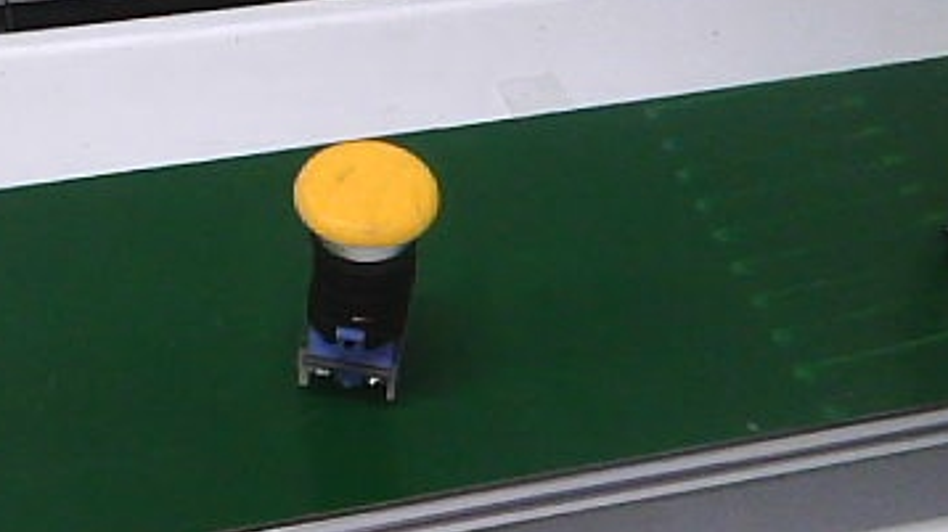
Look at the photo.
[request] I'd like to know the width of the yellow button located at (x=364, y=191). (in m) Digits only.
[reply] 0.036
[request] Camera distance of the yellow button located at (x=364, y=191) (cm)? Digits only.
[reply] 32.9
